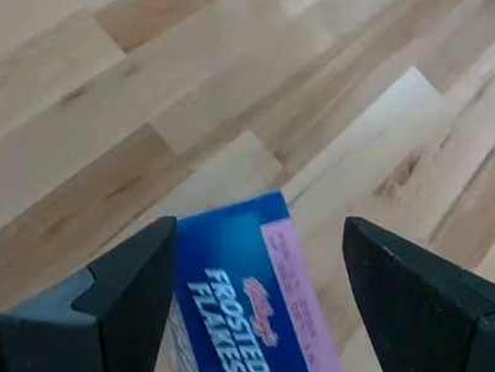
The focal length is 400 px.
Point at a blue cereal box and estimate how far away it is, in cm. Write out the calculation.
Pixel: (253, 336)
Edge pixels: (172, 329), (312, 288)
Size in the image = sqrt((312 - 172)**2 + (329 - 288)**2) = 146 px
Actual size ~ 4.4 cm
Distance = focal length * actual size / size in the image = 400 * 4.4 / 146 = 12.1 cm
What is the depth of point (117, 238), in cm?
23.3
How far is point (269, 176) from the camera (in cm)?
26.4
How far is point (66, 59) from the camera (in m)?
0.26
